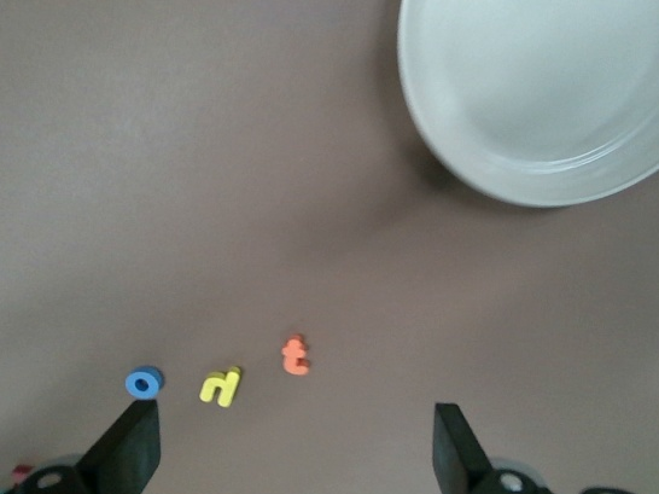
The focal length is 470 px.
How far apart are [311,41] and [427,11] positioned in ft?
0.223

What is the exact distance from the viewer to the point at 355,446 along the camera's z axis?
0.387 metres

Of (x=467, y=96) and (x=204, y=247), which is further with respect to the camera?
(x=204, y=247)

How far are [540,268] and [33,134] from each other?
13.73 inches

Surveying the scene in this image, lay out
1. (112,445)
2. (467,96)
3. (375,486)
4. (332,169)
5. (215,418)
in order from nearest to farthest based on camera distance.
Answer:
1. (112,445)
2. (467,96)
3. (332,169)
4. (215,418)
5. (375,486)

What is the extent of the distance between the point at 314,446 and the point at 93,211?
0.249m

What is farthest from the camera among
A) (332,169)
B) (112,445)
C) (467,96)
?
(332,169)

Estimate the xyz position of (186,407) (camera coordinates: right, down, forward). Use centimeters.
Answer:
(-11.3, 12.7, 37.0)

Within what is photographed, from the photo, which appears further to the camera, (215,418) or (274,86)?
(215,418)

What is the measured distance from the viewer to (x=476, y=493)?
102 millimetres

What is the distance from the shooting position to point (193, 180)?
0.997 feet

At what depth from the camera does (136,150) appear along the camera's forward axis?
29.6 cm

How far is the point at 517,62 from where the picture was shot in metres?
0.274

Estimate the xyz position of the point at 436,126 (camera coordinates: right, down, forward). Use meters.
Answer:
(0.063, -0.071, 0.273)

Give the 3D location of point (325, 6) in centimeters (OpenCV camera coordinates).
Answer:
(-0.2, -13.9, 26.7)

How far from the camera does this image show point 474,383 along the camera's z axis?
36.5 cm

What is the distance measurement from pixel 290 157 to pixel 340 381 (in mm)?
176

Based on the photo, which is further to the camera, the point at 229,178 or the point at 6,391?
the point at 6,391

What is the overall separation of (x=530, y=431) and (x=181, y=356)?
0.943 ft

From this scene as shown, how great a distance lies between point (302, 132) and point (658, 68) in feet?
0.714

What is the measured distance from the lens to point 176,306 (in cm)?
33.7

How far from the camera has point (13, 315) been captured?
0.339 metres

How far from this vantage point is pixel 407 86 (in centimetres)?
25.8
